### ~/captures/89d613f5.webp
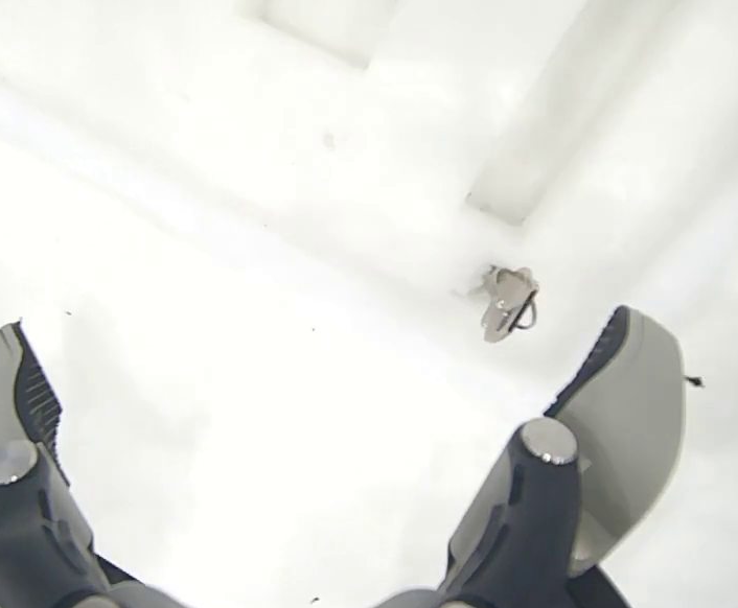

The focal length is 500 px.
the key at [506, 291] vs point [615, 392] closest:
point [615, 392]
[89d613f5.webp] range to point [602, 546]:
8.3 centimetres
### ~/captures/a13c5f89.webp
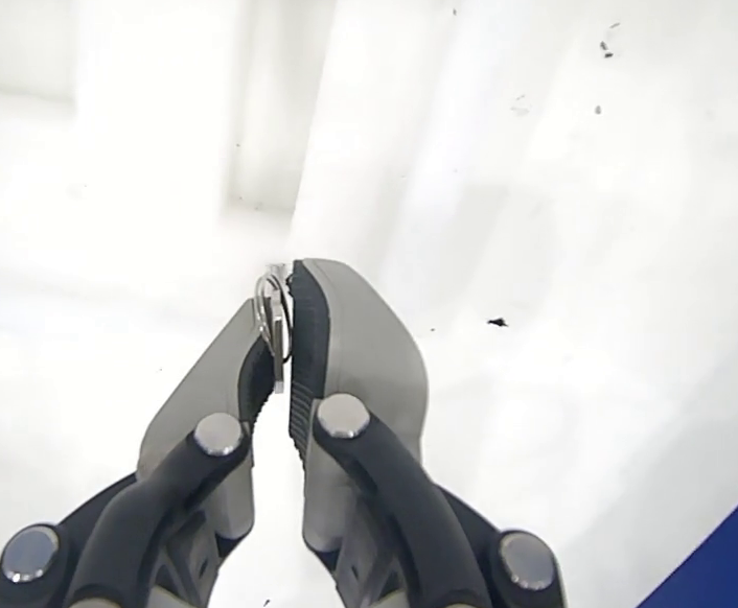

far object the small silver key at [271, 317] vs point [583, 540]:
point [583, 540]
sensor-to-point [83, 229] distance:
15.6 centimetres
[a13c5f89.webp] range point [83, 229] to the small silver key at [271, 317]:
8.9 centimetres
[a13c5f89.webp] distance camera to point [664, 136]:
17.4 centimetres
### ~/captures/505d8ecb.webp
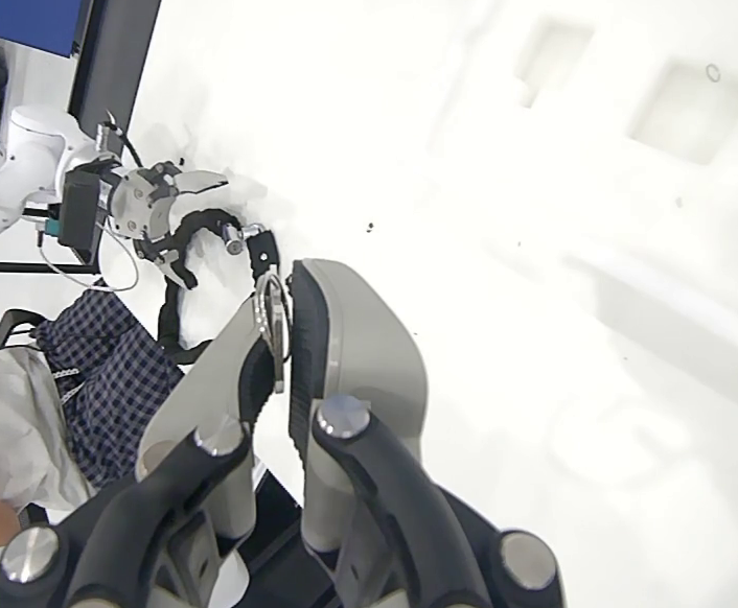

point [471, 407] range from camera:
40.9 centimetres
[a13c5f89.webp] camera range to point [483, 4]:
12.5 centimetres
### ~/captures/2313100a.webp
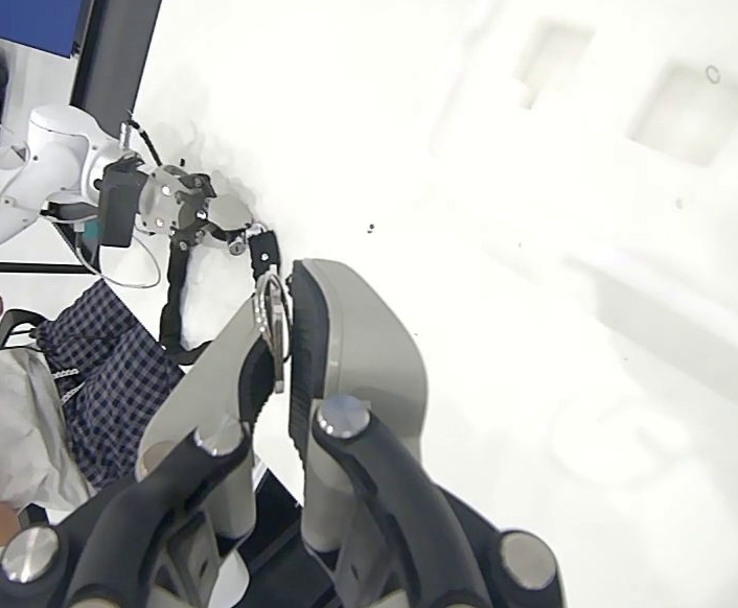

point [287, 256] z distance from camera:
52.3 centimetres
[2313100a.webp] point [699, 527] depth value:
32.3 centimetres
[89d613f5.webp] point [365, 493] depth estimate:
27.1 centimetres
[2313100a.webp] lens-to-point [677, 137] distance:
30.1 centimetres
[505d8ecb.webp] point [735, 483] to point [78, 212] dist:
53.0 centimetres
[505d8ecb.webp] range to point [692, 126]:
29.6 centimetres
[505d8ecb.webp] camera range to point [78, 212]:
42.3 centimetres
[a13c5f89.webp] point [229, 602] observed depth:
33.5 centimetres
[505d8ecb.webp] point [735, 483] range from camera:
31.3 centimetres
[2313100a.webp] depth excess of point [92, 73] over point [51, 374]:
21.3 centimetres
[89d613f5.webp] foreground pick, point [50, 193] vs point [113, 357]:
point [50, 193]
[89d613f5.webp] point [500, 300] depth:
16.7 centimetres
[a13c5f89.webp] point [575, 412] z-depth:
23.9 centimetres
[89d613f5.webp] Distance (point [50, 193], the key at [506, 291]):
22.7 centimetres
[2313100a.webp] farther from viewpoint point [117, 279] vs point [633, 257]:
point [117, 279]
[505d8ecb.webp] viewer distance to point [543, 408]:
37.7 centimetres
